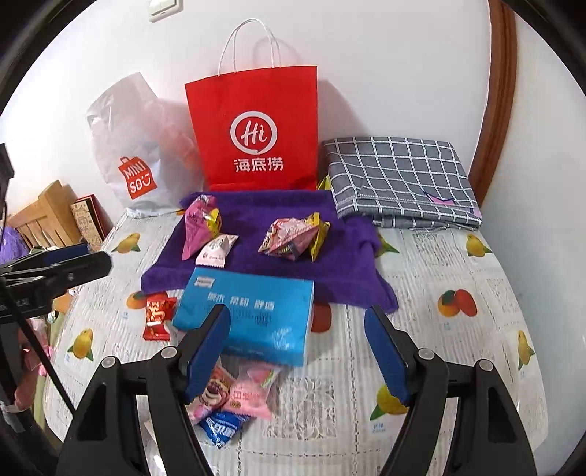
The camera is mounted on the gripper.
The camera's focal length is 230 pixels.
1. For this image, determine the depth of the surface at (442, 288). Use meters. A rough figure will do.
0.30m
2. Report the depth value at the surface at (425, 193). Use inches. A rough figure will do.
16in
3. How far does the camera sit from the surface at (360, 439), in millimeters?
171mm
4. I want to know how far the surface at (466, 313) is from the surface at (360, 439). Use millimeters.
239mm
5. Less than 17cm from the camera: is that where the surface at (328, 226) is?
no
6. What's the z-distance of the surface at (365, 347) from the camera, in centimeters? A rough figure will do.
25cm
